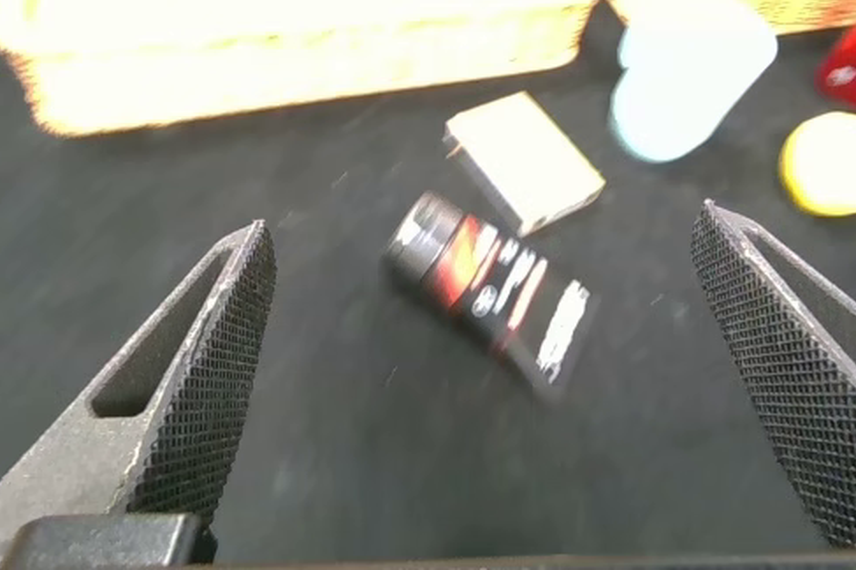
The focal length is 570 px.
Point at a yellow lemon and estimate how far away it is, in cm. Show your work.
Pixel: (841, 159)
Edge pixels: (840, 113), (840, 215)
Apparent span = 215 − 113 = 102 px
True span ≈ 7.5 cm
Depth = focal length × true span ÷ apparent span = 570 × 7.5 ÷ 102 = 41.9 cm
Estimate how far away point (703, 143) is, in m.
0.45
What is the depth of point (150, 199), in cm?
35.0
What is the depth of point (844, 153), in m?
0.39
